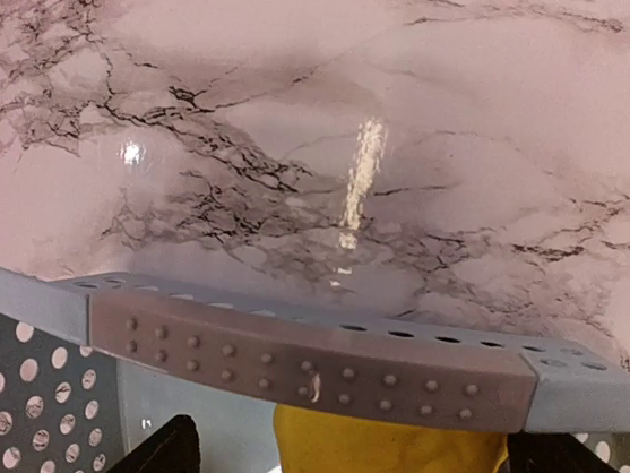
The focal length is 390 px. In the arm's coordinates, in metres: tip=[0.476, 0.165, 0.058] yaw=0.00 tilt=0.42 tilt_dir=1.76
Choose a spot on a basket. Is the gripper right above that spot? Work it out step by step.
Basket: pixel (86, 340)
Going straight down, the gripper lands at: (351, 439)
Error right in the picture ~ -0.047 m
Error up in the picture ~ 0.035 m
Picture right, in the arm's axes = (cos(yaw), sin(yaw)) = (cos(0.00), sin(0.00)) = (1.000, 0.000)
Picture up, in the arm's axes = (-sin(yaw), cos(yaw)) = (0.000, 1.000)
Move = error right * picture right + error up * picture up = -0.047 * (1.000, 0.000) + 0.035 * (0.000, 1.000) = (-0.047, 0.035) m
New position = tip + move = (0.476, 0.165) + (-0.047, 0.035) = (0.429, 0.200) m
Length of the move = sqrt((-0.047)**2 + 0.035**2) = 0.059 m
Lined up (within 0.02 m)? 0.059 >= 0.02, so no
